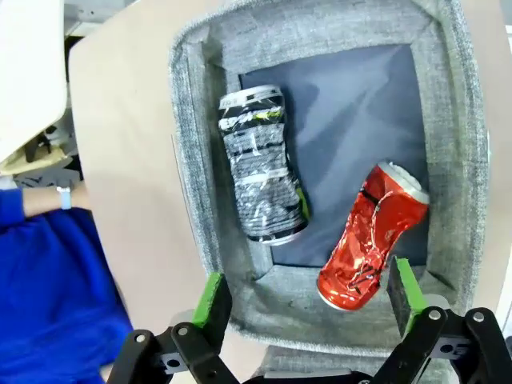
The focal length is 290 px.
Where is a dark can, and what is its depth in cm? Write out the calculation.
Location: (262, 165)
Endpoints: (245, 89), (281, 244)
Apparent size = √((281 − 245)² + (244 − 89)²) = 159 px
True size ≈ 13.4 cm
Distance from the camera = focal length × true size ÷ apparent size = 290 × 13.4 ÷ 159 = 24.4 cm
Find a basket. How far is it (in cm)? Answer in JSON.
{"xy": [464, 160], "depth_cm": 15.7}
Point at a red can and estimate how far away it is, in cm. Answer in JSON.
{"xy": [370, 237], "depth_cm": 21.6}
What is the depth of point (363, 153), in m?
0.242
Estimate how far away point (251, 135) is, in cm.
23.3
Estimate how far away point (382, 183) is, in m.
0.205
